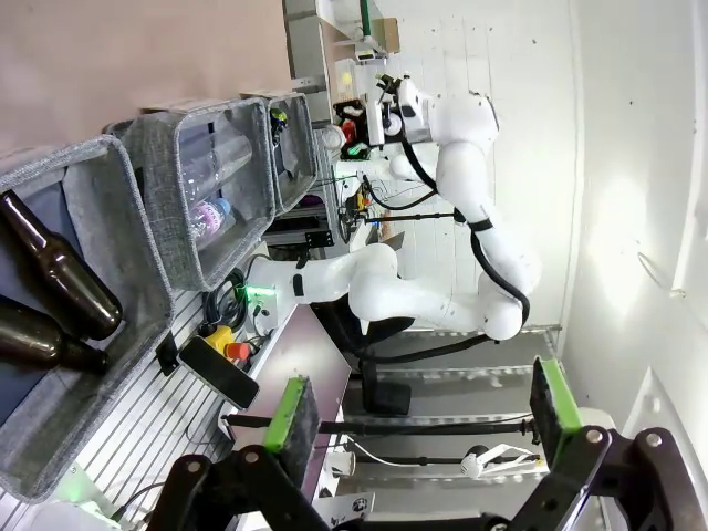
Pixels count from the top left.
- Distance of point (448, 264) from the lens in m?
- Maybe 3.79 meters.
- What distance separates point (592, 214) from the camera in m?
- 3.04 meters, roughly.
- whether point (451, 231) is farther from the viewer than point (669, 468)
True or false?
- True
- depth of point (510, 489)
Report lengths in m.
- The camera is 2.61 meters from point (510, 489).
